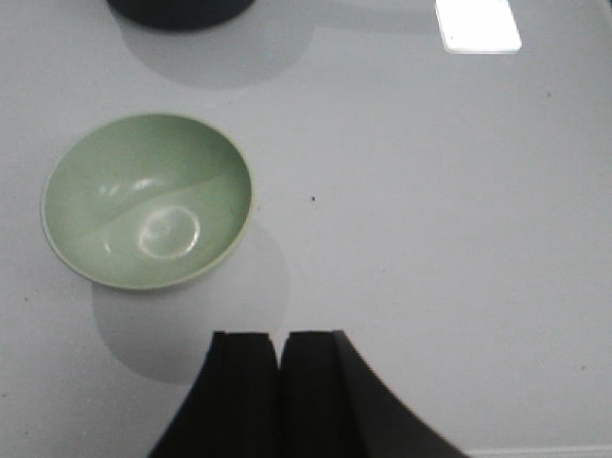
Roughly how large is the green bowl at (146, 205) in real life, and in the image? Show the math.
Real span ≈ 13.5 cm
Edges: (42, 201), (251, 201)
Apparent span = 251 - 42 = 209 px
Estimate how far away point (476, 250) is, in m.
0.390
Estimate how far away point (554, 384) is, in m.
0.346
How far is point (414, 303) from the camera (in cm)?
36.8
